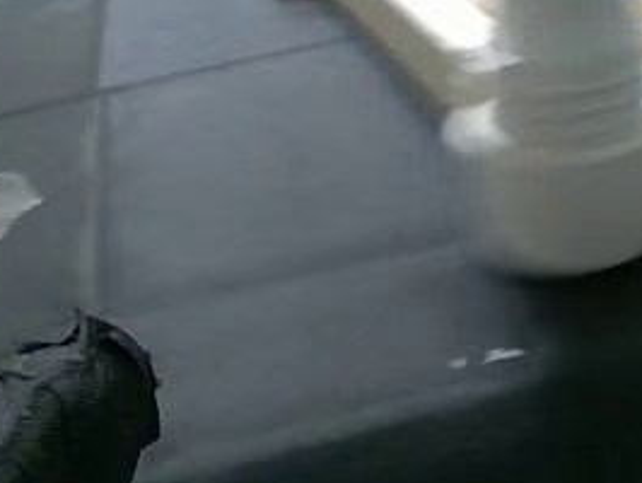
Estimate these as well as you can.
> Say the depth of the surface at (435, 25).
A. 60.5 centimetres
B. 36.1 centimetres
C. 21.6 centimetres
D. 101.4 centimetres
B
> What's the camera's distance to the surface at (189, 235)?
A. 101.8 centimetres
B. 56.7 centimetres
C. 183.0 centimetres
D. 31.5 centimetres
D
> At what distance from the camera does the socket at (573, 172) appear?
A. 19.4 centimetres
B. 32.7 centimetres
A
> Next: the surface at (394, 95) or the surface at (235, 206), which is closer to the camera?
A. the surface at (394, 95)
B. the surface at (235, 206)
B
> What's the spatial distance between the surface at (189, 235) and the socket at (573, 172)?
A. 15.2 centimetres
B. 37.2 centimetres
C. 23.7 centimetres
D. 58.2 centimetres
A
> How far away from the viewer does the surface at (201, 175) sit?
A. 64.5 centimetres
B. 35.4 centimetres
B
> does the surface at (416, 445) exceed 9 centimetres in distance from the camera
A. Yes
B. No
A
